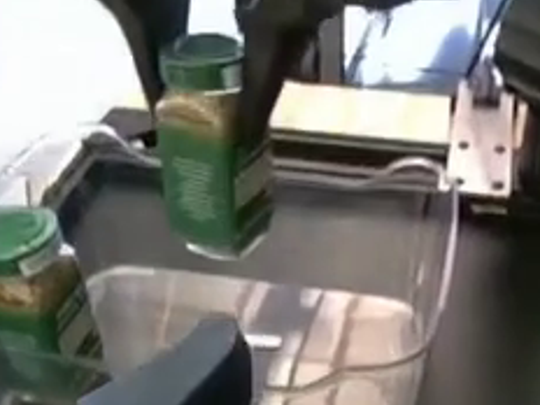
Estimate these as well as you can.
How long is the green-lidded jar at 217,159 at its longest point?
10.7 cm
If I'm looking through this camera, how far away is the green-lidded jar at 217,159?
34.5 cm
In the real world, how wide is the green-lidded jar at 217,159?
4.9 cm
